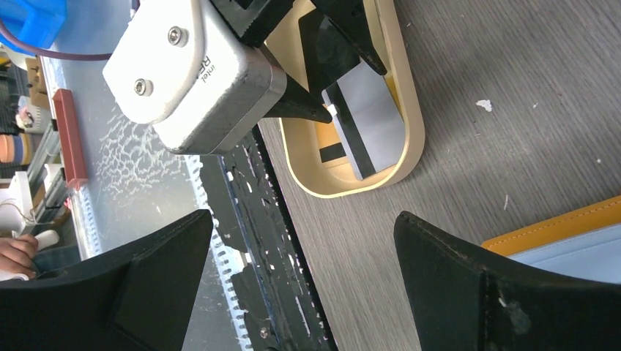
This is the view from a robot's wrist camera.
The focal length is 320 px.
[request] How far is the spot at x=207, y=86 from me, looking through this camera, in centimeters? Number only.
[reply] 8.7
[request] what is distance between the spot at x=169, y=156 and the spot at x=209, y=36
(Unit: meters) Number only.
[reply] 0.390
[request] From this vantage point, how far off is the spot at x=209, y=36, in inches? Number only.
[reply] 3.3
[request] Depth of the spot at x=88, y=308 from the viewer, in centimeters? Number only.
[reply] 6.6
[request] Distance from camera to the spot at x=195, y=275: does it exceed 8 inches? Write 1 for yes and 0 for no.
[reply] 0
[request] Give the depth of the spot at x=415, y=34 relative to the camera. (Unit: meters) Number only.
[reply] 0.232
